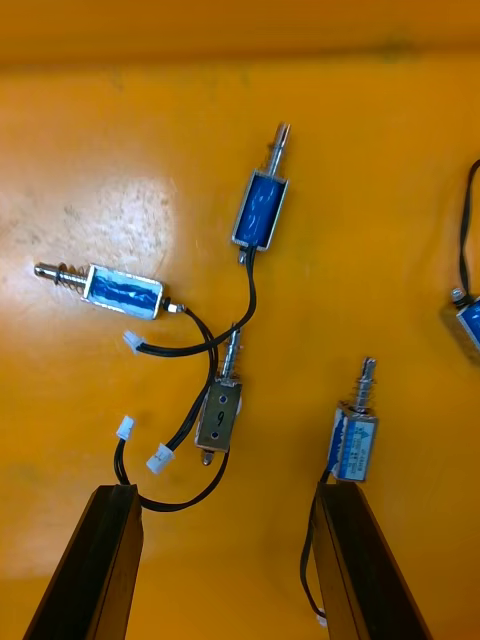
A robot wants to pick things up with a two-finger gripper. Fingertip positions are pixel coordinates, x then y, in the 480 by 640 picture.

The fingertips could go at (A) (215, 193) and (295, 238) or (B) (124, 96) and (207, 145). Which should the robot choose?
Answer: A

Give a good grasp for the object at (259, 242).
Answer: [[182, 263], [306, 297]]

